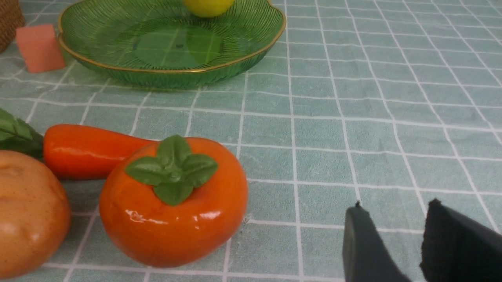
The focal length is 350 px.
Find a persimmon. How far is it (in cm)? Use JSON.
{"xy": [173, 199], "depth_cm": 19.5}
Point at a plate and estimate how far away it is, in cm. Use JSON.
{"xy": [138, 40], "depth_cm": 43.6}
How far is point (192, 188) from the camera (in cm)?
20.2
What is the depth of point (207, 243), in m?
0.200
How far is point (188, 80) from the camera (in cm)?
34.5
